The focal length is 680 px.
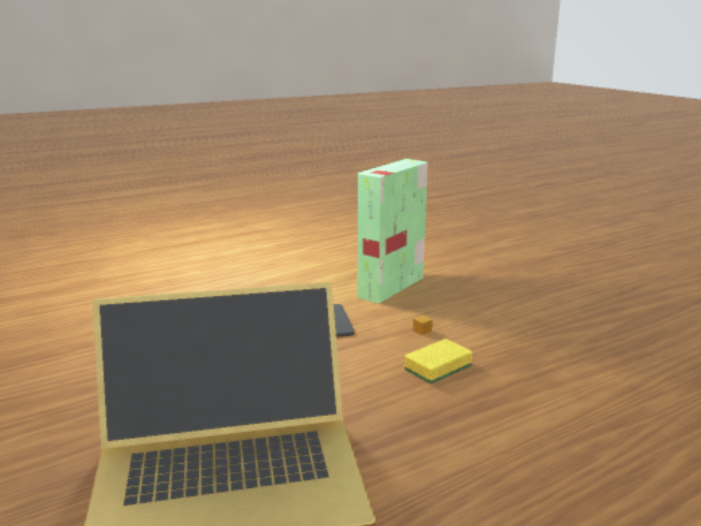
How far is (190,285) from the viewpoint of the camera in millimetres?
1609

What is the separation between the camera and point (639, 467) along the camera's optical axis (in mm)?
952

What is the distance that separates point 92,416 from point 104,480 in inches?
7.60

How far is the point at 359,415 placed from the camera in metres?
1.089

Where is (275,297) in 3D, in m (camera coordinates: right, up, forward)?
(-0.115, -0.054, 1.057)

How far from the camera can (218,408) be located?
102.5 cm

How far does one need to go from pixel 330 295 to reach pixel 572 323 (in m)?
0.601

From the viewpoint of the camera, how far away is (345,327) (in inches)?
54.10

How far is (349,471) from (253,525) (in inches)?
6.10

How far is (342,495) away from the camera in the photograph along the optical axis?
888mm

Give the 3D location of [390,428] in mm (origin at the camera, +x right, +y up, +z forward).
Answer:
(63, -256, 1052)

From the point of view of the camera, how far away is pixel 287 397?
3.425 ft

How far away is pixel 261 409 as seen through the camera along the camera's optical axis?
103.6 centimetres
